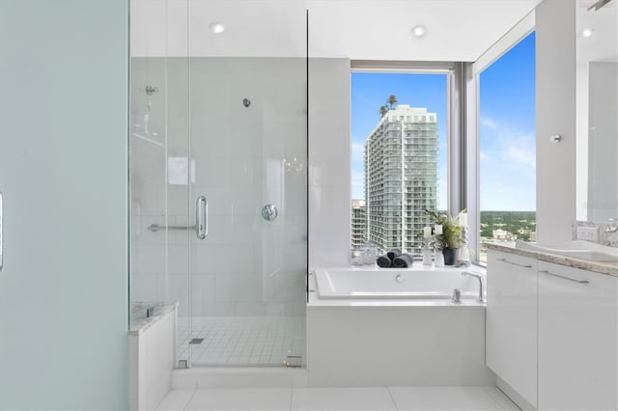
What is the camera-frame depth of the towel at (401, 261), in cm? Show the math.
Edges: (392, 260), (413, 260)
Real size across the view: about 18.9 cm
Size in the image = 413 - 392 = 21 px
Focal length: about 330 px
Distance from the camera = focal length * real size / size in the image = 330 * 18.9 / 21 = 297.0 cm
